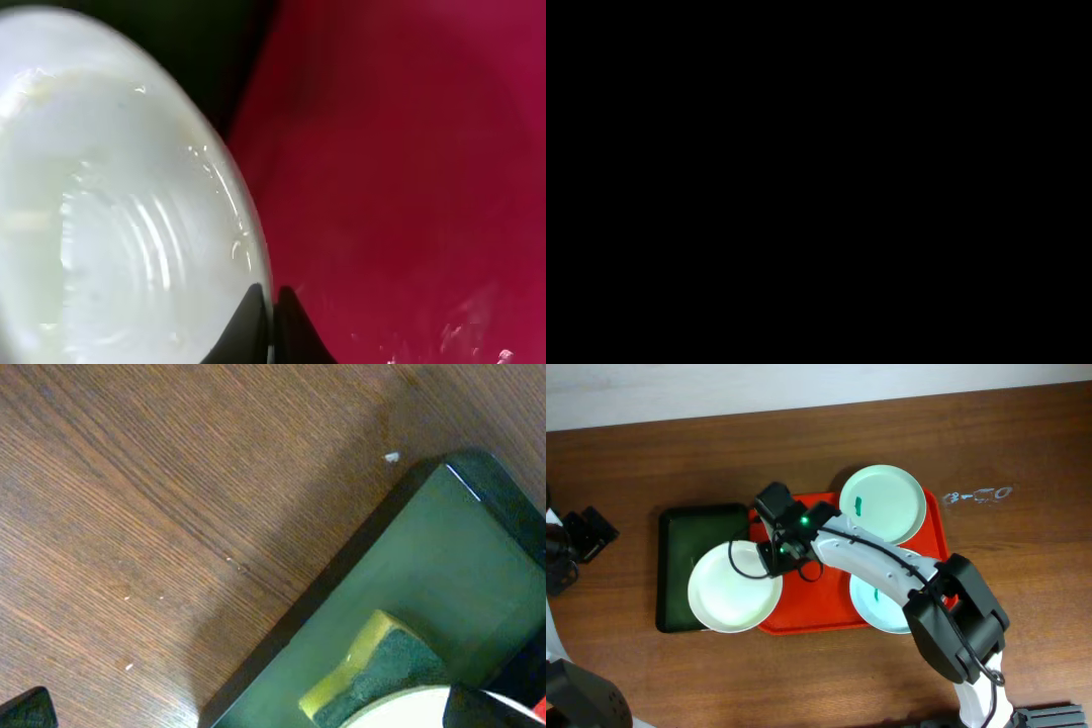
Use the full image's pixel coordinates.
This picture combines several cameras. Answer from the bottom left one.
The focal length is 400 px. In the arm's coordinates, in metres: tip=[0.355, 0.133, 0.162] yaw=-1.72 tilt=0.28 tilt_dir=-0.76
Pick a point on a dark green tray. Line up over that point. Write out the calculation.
Dark green tray: pixel (435, 578)
Spot straight below the gripper: (209, 558)
Gap right in the image: about 0.162 m
Gap up in the image: about -0.018 m
Image right, in the arm's axes = (cos(yaw), sin(yaw)) = (cos(-1.72), sin(-1.72)) = (-0.149, -0.989)
Image up, in the arm's axes = (-sin(yaw), cos(yaw)) = (0.989, -0.149)
Move = gap right * image right + gap up * image up = 0.162 * (-0.149, -0.989) + (-0.018) * (0.989, -0.149) = (-0.042, -0.158) m
Target = tip + move = (0.355, 0.133) + (-0.042, -0.158) = (0.313, -0.025) m
Distance to move = sqrt((-0.042)^2 + (-0.158)^2) = 0.163 m
Lined up before the move (within 0.02 m)? 0.163 >= 0.02, so no
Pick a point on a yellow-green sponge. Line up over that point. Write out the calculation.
Yellow-green sponge: pixel (380, 666)
Spot straight below the gripper: (209, 558)
Gap right in the image: about 0.116 m
Gap up in the image: about -0.076 m
Image right, in the arm's axes = (cos(yaw), sin(yaw)) = (cos(-1.72), sin(-1.72)) = (-0.149, -0.989)
Image up, in the arm's axes = (-sin(yaw), cos(yaw)) = (0.989, -0.149)
Move = gap right * image right + gap up * image up = 0.116 * (-0.149, -0.989) + (-0.076) * (0.989, -0.149) = (-0.092, -0.103) m
Target = tip + move = (0.355, 0.133) + (-0.092, -0.103) = (0.263, 0.030) m
Distance to move = sqrt((-0.092)^2 + (-0.103)^2) = 0.138 m
Lined up before the move (within 0.02 m)? 0.138 >= 0.02, so no
